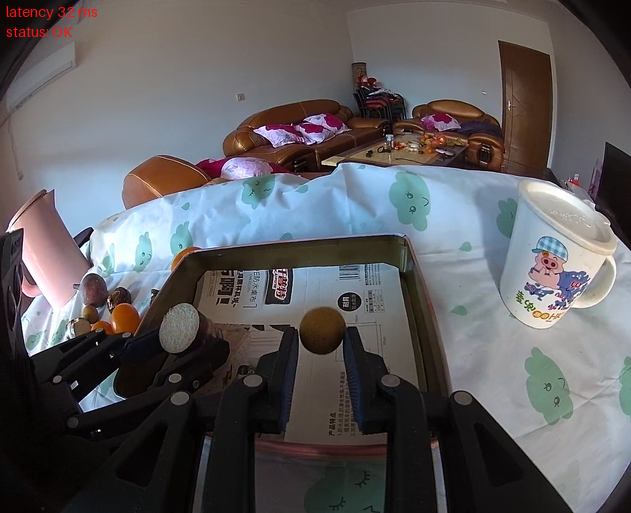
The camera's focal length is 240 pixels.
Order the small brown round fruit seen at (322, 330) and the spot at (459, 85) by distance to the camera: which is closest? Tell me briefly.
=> The small brown round fruit seen at (322, 330), I think.
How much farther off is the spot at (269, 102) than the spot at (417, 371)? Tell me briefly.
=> I'd say 2.32 m.
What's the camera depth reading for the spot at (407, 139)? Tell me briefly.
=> 1.77 m from the camera.
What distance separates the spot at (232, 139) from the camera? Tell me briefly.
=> Its depth is about 2.17 m.
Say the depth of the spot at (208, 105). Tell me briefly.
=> That's 1.93 m.
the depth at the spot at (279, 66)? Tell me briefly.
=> Approximately 2.28 m.
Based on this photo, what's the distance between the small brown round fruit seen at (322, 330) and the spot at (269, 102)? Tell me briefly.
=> Close to 3.23 m.
